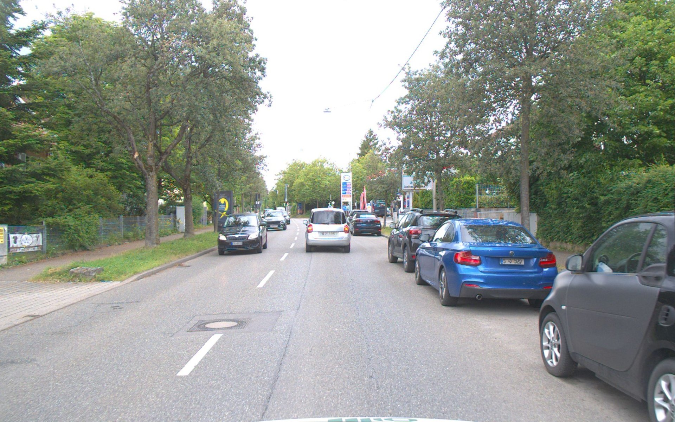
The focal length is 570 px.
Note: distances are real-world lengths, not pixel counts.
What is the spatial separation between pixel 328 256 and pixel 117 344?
1170 cm

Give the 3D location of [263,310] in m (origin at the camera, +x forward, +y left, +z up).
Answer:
(8.81, 1.23, -1.53)

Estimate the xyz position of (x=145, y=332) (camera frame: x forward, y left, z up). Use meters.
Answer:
(7.35, 2.56, -1.55)

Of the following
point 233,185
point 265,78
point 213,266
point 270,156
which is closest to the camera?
point 213,266

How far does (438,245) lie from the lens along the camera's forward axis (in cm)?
1031

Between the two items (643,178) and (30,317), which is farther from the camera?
(643,178)

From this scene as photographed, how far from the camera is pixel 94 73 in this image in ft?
65.8

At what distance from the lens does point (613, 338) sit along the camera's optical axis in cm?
450

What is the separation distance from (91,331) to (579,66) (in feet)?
40.3

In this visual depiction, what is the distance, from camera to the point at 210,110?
21242 mm

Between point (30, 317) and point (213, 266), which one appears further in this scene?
point (213, 266)

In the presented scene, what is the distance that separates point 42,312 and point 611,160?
49.6ft

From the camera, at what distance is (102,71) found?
22.3 m

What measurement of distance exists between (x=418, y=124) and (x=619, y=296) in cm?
1787

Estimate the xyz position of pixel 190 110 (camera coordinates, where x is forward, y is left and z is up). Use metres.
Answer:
(19.96, 5.37, 3.25)

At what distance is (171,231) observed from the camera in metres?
35.4

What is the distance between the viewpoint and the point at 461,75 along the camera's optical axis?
1414 centimetres

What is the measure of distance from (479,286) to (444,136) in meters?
14.6

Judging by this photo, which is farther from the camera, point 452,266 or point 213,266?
point 213,266

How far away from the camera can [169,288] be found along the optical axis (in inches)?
478

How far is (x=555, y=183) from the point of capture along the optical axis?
65.0 feet

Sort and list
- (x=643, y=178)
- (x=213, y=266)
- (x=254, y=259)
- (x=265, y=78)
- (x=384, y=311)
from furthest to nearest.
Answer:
1. (x=265, y=78)
2. (x=254, y=259)
3. (x=213, y=266)
4. (x=643, y=178)
5. (x=384, y=311)

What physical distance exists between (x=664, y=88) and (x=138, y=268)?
53.1 feet
